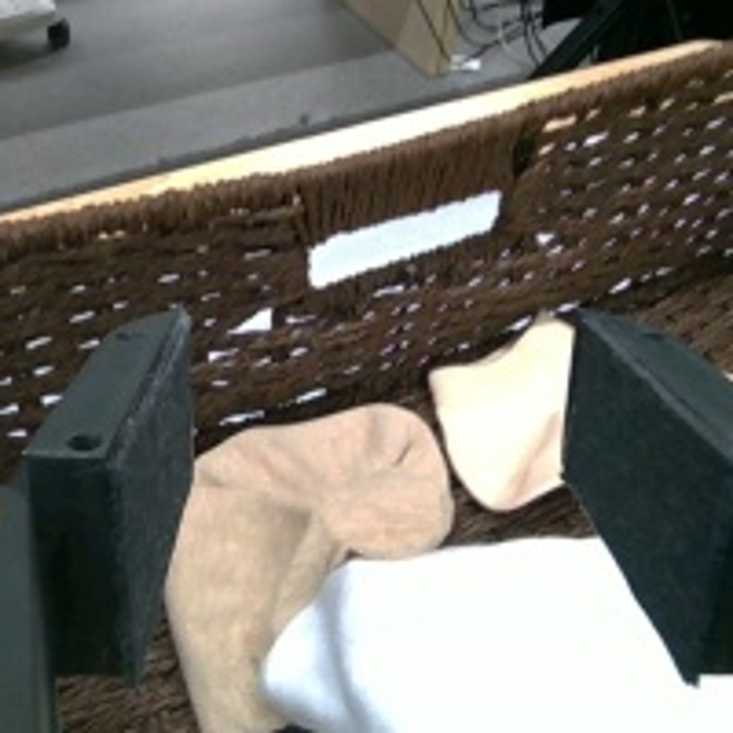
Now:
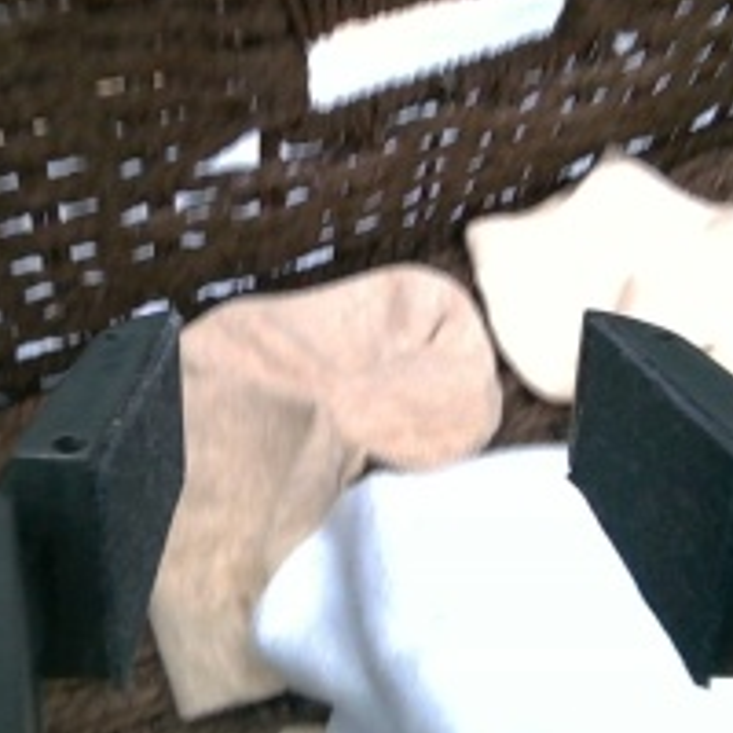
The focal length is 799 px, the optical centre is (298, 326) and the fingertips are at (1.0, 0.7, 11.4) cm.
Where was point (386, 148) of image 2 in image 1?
[366, 317]
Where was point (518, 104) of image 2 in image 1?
[466, 284]
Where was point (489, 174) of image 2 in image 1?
[446, 332]
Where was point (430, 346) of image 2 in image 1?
[399, 466]
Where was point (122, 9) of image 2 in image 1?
[183, 231]
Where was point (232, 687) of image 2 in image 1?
[245, 724]
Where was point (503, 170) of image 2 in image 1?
[458, 330]
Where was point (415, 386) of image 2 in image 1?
[387, 497]
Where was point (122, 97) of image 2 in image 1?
[177, 286]
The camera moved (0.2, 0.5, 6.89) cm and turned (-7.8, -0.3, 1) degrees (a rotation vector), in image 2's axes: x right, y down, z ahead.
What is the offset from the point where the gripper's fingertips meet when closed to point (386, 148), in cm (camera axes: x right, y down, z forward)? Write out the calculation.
In image 1: (366, 317)
Lens distortion: small
Without the rotation = (366, 317) rotated by (7.8, 0.3, -1) degrees = (370, 206)
Shift in y = 206 - 148 = 58 px
Pixels from centre = 206 - 326 = -120 px
Depth = (focal length × move down - pixels from centre × move ahead) / shift = (799 × 0.5 - (-120) × 6.89) / 58 = (399.5 - (-826.8)) / 58 = 1226.3 / 58 = 21.1 cm
Right of the camera = (x - centre x) × depth / focal length = (386 - 298) × 21.1 / 799 = 2.3 cm
Down from the camera = (y - centre y) × depth / focal length = (148 - 326) × 21.1 / 799 = -4.7 cm
Offset = (right, down, depth) - fingertips = (2.3, -4.7, 21.1) - (1.0, 0.7, 11.4) = (1.3, -5.4, 9.7) cm
Between the fingers? no
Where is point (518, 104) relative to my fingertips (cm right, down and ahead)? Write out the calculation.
In image 1: (466, 284)
Lens distortion: small
Without the rotation = (466, 284) rotated by (7.8, 0.3, -1) degrees = (472, 170)
Shift in y = 170 - 104 = 66 px
Pixels from centre = 170 - 326 = -156 px
Depth = (focal length × move down - pixels from centre × move ahead) / shift = (799 × 0.5 - (-156) × 6.89) / 66 = (399.5 - (-1074.84)) / 66 = 1474.34 / 66 = 22.3 cm
Right of the camera = (x - centre x) × depth / focal length = (518 - 298) × 22.3 / 799 = 6.1 cm
Down from the camera = (y - centre y) × depth / focal length = (104 - 326) × 22.3 / 799 = -6.2 cm
Offset = (right, down, depth) - fingertips = (6.1, -6.2, 22.3) - (1.0, 0.7, 11.4) = (5.1, -6.9, 10.9) cm
Between the fingers? no
